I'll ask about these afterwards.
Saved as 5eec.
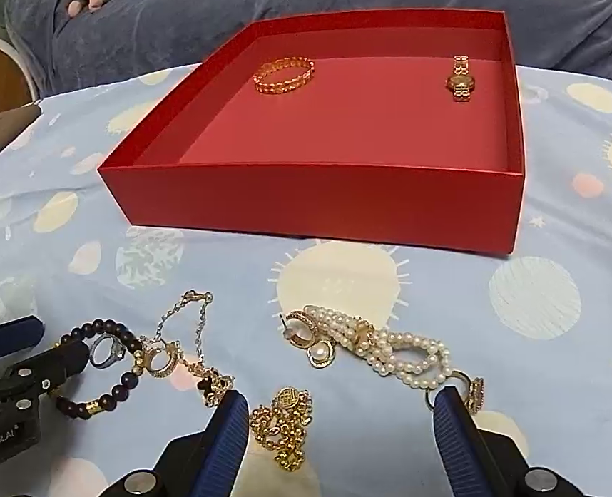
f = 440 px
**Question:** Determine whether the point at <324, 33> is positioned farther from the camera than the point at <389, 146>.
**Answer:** Yes.

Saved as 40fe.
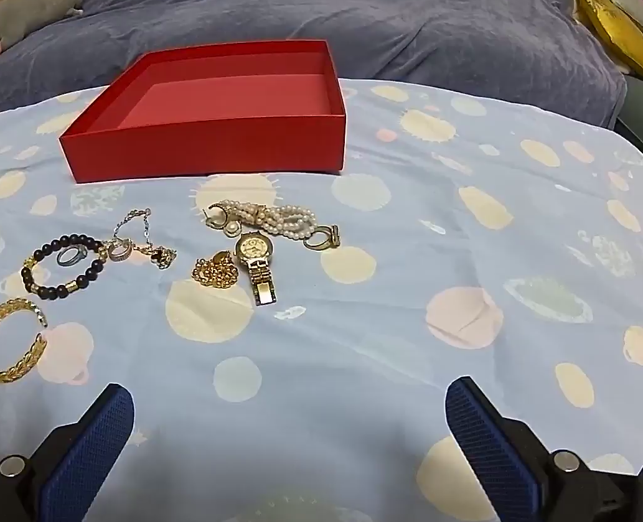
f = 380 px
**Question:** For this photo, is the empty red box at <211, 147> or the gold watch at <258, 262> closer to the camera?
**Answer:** gold watch

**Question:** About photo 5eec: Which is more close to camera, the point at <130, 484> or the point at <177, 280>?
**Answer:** point at <130, 484>

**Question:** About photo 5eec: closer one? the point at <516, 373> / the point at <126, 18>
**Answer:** point at <516, 373>

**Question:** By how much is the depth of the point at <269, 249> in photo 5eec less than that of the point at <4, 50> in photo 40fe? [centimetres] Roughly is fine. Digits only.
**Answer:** 50

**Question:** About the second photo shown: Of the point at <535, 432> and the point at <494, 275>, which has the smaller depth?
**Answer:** point at <535, 432>

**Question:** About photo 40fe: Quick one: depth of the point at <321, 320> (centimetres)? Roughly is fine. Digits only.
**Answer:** 21

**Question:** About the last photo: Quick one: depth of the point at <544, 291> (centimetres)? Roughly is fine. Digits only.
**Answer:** 23

